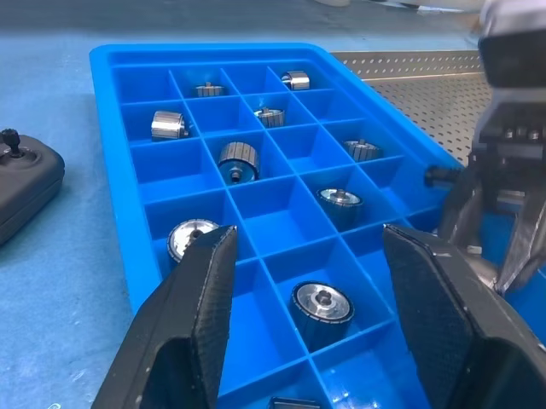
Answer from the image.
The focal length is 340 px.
> Please report the distance between the lens and the spot at pixel (x=123, y=355).
6.1 centimeters
> I want to know how far the spot at pixel (x=322, y=205) is from the camera.
23.9 centimeters
> Checking: how far is the spot at pixel (x=211, y=368) from my camera right now?
7.0 centimeters
> Along the viewing direction, how far away is the spot at pixel (x=7, y=323)?
17.6 centimeters
> Depth estimate for the spot at pixel (x=227, y=144), please.
25.8 centimeters
> As seen in the photo, which lies farther from the camera: the spot at pixel (x=228, y=131) or the spot at pixel (x=485, y=290)?
The spot at pixel (x=228, y=131)
> Give the 3D distance separating the spot at pixel (x=485, y=290) and the spot at pixel (x=227, y=144).
21.7 centimeters
